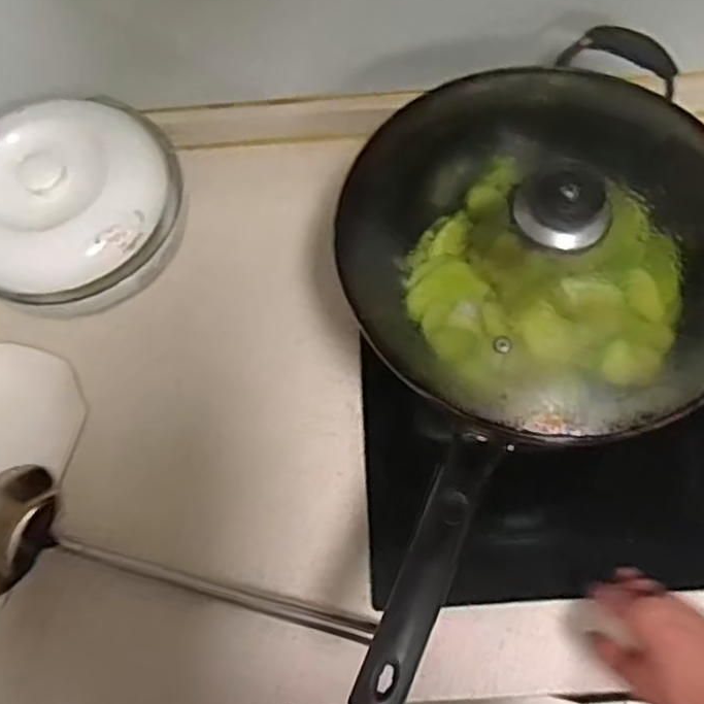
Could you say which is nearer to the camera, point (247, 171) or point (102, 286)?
point (102, 286)

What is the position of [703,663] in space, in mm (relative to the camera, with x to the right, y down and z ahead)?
(223, 197, 434)

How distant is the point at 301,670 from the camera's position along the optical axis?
0.585 meters

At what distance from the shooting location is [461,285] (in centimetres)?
60.7

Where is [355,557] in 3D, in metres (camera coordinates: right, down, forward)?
(0.005, 0.179, 0.618)

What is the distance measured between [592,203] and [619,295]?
0.409 ft

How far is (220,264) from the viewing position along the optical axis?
0.738 meters

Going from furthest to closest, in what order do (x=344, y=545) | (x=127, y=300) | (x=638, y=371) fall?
(x=127, y=300), (x=344, y=545), (x=638, y=371)

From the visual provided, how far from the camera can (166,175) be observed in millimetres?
705

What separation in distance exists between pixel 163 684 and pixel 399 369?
33.7 centimetres

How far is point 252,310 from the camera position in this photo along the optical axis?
723mm

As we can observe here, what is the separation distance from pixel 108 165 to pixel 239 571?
0.383 meters

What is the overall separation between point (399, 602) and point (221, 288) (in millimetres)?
400

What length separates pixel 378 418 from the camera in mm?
656

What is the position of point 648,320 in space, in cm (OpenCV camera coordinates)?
(24.5, -2.5, 57.9)

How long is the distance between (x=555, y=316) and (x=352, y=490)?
232 millimetres

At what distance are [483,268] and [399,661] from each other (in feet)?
1.076

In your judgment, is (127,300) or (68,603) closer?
(68,603)

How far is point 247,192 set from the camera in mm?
765

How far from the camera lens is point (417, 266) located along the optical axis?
623mm

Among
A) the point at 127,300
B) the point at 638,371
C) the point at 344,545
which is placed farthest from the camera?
the point at 127,300

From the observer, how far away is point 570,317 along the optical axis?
0.578m
